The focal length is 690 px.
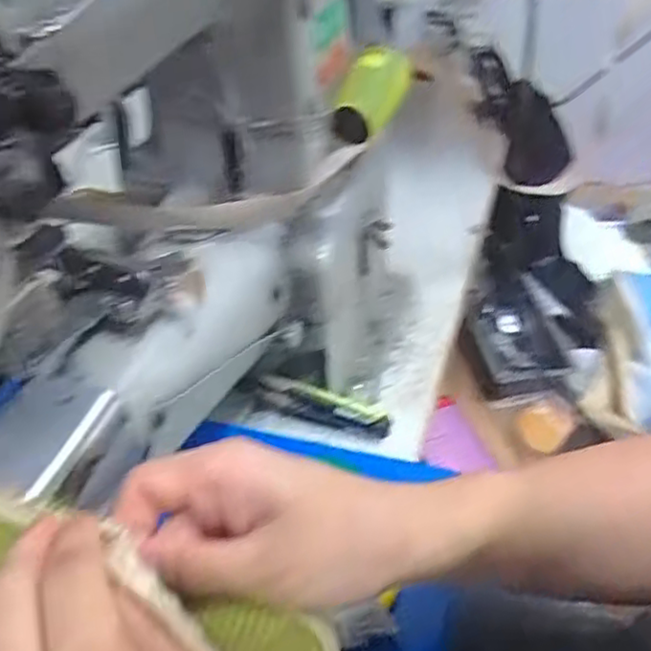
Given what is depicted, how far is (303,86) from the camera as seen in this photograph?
42.9 cm

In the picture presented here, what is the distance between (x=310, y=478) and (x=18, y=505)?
0.387 feet

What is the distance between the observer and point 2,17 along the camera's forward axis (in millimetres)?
200

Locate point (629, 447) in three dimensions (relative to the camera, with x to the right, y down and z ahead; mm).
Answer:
(171, 69, 387)

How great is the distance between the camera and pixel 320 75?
43.4cm

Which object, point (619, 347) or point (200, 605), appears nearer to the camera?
point (200, 605)

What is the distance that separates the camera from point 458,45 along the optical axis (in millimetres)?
1268

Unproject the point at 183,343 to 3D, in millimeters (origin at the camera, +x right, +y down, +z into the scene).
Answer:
(-80, 10, 386)

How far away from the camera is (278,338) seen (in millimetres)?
473

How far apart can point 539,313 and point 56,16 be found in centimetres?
82.5

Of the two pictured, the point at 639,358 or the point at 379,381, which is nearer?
the point at 379,381

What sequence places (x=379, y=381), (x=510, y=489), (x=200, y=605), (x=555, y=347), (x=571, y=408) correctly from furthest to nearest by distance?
1. (x=555, y=347)
2. (x=571, y=408)
3. (x=379, y=381)
4. (x=510, y=489)
5. (x=200, y=605)

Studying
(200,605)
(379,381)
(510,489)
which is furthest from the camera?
(379,381)

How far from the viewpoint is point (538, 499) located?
1.077 ft

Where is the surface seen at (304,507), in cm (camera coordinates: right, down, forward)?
(-0.8, 7.1, 26.9)

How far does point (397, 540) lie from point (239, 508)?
6.5cm

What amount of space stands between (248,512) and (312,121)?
10.22 inches

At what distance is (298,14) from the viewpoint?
395mm

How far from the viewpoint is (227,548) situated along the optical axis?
0.263 metres

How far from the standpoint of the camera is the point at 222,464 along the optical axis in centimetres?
27.9

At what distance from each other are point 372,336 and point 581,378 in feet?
1.275

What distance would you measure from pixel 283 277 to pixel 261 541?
0.742 ft

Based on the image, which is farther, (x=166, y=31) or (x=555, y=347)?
(x=555, y=347)
